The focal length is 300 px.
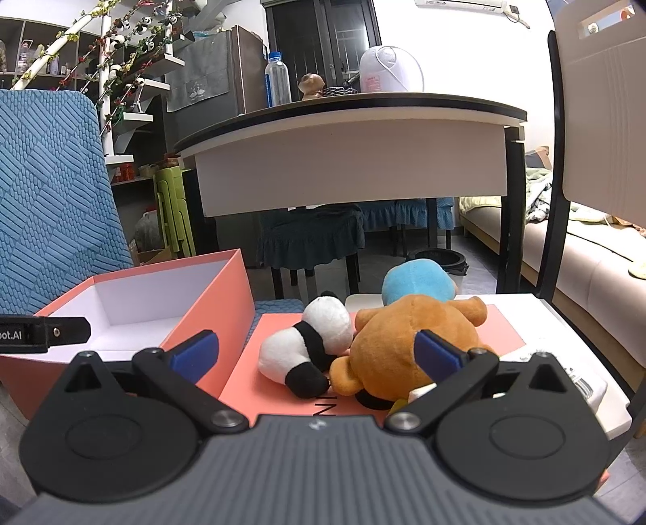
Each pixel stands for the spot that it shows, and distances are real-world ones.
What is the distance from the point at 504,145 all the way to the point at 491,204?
3.651ft

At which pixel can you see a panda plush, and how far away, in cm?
(311, 343), 26.9 cm

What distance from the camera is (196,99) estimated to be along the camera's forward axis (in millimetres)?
1682

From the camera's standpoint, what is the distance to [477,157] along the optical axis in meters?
0.510

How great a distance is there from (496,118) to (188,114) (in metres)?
1.896

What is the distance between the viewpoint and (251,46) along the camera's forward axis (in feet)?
5.552

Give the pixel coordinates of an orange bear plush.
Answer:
(408, 343)

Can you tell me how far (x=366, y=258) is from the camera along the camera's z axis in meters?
1.896

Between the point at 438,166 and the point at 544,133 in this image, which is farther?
the point at 544,133

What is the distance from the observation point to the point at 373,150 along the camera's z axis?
531mm

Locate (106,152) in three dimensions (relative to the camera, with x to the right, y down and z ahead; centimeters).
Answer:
(-94.2, -49.4, 105.0)

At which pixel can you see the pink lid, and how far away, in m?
(246,383), 0.282 m

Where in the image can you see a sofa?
(598, 274)

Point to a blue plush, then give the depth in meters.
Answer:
[418, 280], 0.308 meters

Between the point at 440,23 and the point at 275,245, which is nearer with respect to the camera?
the point at 275,245

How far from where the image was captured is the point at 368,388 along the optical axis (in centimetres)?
22.6

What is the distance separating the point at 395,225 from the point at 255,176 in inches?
58.00

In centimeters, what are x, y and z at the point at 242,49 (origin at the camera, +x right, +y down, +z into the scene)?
(-48.6, -139.8, 157.3)

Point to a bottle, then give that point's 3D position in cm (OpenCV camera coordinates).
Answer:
(277, 78), at (-9.7, -46.0, 65.2)

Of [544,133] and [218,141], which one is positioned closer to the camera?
[218,141]

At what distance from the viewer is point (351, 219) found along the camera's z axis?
1.184m

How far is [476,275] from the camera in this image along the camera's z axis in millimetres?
1441

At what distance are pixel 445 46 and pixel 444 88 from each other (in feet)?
1.230
